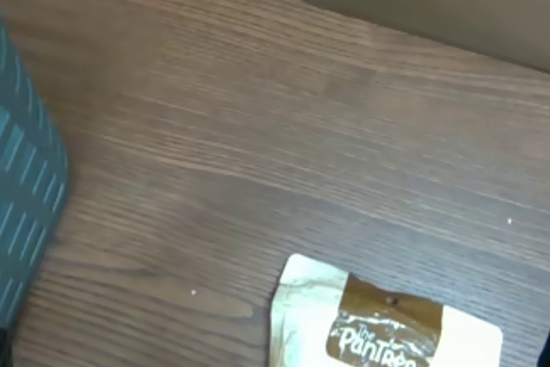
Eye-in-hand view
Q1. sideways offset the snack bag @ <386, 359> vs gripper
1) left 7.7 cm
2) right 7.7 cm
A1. 2

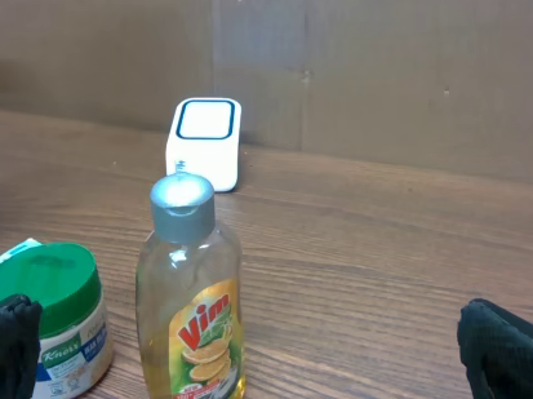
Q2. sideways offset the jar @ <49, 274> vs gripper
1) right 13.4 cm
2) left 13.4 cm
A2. 2

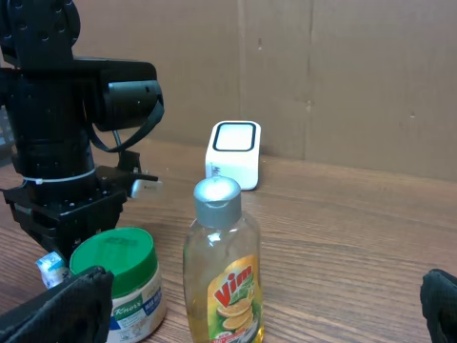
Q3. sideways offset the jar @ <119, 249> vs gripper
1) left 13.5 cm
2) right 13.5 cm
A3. 1

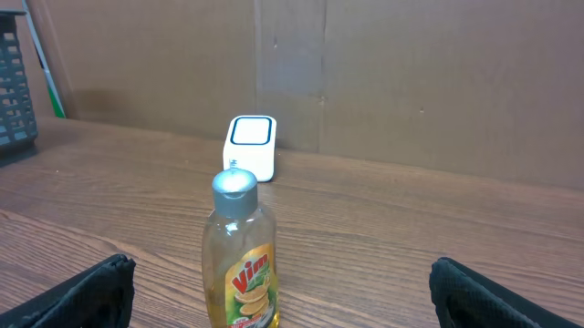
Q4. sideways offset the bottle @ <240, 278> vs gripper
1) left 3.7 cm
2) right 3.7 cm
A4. 1

